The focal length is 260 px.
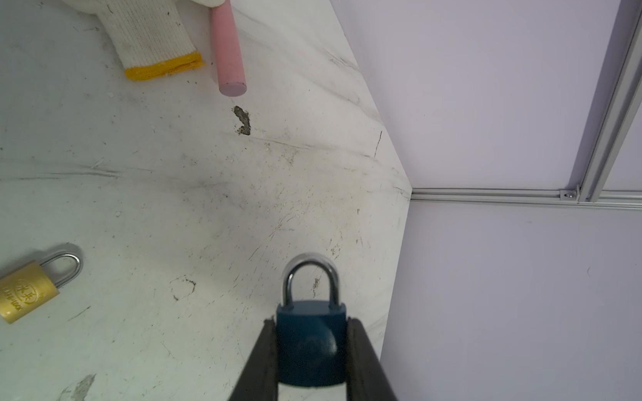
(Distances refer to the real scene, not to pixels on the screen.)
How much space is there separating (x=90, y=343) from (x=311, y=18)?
426mm

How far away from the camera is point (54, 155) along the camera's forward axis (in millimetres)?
165

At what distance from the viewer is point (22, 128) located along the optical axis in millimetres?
153

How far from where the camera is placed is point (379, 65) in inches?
20.03

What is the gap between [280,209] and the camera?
0.340m

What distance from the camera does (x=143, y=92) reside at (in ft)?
0.672

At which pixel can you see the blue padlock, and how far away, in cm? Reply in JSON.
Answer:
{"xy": [311, 353], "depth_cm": 8.0}

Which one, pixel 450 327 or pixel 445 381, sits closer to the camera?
pixel 445 381

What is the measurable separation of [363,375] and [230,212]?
0.237 meters

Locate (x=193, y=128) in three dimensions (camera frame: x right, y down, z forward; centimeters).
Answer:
(-12.1, -6.5, 24.1)

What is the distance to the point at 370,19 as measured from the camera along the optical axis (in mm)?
436

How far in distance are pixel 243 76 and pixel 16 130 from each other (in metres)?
0.159

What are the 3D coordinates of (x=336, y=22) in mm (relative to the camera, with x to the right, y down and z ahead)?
(27, -285, 433)

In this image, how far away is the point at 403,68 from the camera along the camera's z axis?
0.498 metres

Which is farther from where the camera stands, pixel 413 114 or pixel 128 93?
pixel 413 114

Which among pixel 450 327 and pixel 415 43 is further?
pixel 450 327

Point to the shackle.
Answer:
(311, 277)

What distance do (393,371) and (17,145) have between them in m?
0.774

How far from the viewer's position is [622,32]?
0.354 m
